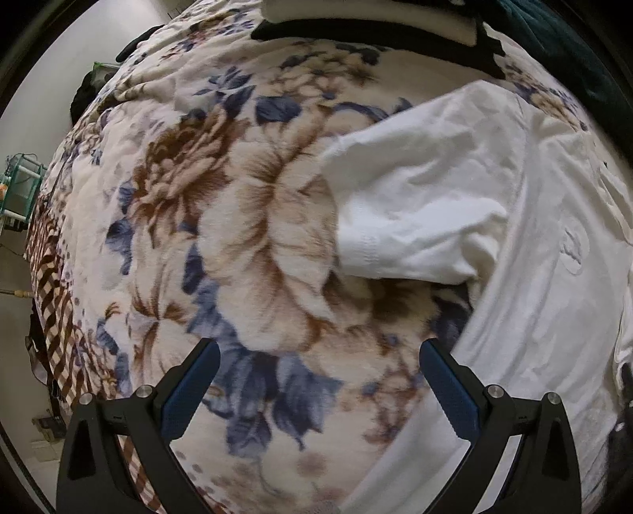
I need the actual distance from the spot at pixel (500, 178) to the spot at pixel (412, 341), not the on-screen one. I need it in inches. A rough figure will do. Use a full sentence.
The estimated distance from the spot at pixel (412, 341) to the spot at pixel (500, 178) is 6 inches.

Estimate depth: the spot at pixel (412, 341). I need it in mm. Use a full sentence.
In camera coordinates, the spot at pixel (412, 341) has a depth of 160 millimetres.

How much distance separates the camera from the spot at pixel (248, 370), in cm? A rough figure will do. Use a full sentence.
The distance from the camera to the spot at pixel (248, 370) is 17 centimetres.

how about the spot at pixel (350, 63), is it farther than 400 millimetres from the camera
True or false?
false

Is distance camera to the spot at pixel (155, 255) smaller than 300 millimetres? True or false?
true

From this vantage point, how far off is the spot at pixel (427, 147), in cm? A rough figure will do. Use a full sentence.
From where the picture was taken, the spot at pixel (427, 147) is about 16 centimetres away.

